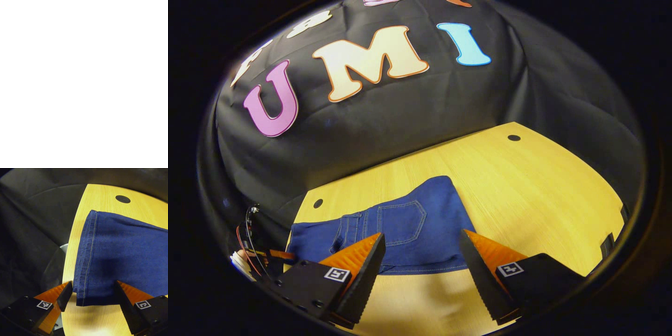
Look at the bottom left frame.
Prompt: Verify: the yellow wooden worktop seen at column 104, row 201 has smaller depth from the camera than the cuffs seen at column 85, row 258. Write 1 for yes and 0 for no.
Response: 0

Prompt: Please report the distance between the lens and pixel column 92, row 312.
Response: Roughly 0.120 metres

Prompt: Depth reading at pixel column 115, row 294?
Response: Roughly 0.124 metres

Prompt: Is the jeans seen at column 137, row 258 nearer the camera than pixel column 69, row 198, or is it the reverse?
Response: The jeans seen at column 137, row 258

